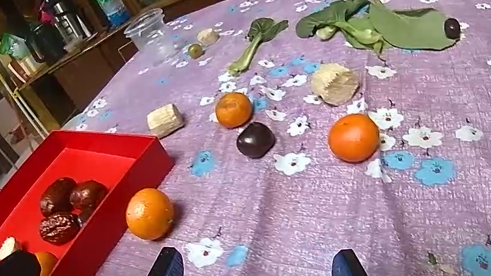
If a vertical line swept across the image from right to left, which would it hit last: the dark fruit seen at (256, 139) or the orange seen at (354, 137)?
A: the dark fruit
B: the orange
A
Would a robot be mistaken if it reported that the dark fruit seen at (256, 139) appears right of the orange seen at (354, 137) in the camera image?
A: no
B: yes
B
